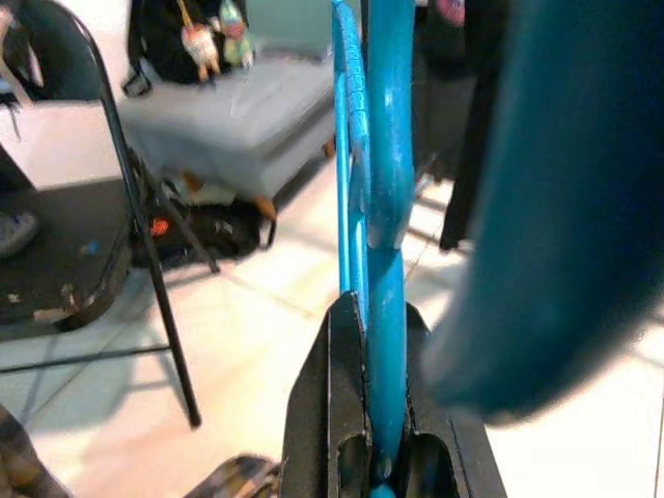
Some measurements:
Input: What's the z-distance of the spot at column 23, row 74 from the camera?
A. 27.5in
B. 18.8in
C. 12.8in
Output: A.
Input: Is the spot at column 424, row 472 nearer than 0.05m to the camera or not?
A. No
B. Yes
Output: A.
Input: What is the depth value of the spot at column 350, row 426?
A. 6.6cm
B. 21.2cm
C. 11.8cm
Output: A.
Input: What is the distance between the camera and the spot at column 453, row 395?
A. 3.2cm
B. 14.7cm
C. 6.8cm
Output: C.
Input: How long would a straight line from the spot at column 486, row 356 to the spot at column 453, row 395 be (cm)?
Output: 0.9cm.
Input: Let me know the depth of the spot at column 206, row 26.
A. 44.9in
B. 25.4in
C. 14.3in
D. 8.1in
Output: A.
